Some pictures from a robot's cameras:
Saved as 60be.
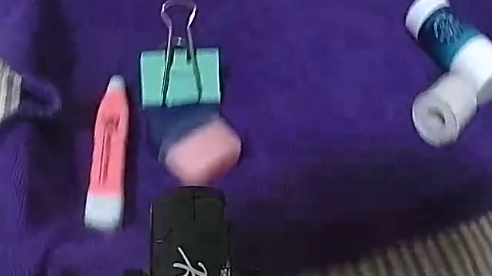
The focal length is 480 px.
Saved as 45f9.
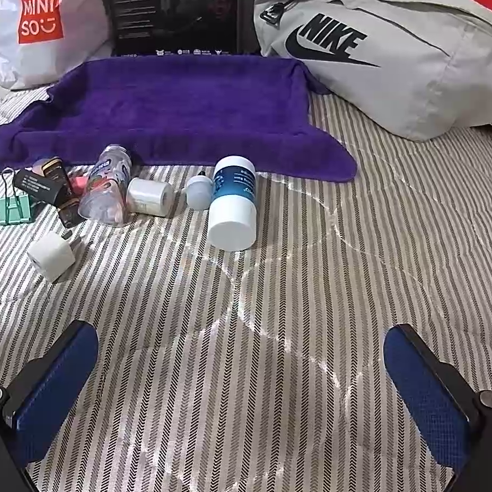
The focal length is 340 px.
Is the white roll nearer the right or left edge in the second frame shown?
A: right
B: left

B

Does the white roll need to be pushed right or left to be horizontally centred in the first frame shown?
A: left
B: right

A

